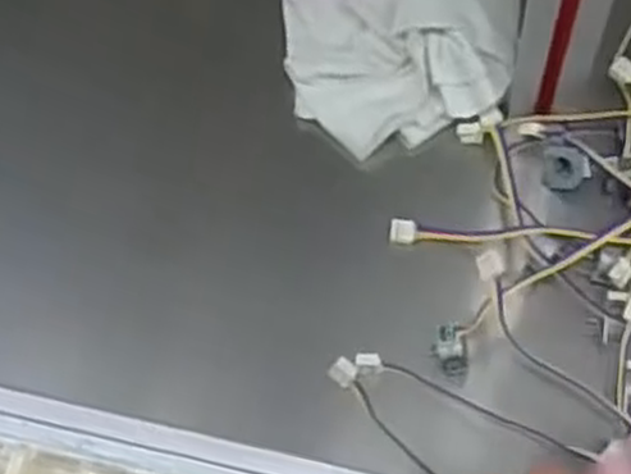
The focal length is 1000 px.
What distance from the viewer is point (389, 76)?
581 mm

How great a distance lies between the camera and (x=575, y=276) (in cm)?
52.4

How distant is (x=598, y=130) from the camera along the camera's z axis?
56.5 cm

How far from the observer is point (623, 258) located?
1.694 feet

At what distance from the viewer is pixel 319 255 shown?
3.610 ft

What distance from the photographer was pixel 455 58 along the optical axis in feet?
1.85

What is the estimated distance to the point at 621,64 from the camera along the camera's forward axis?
548 millimetres

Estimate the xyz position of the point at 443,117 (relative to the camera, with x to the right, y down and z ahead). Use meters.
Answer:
(0.074, -0.068, 0.568)

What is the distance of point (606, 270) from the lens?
0.51 m

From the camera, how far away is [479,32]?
559 mm
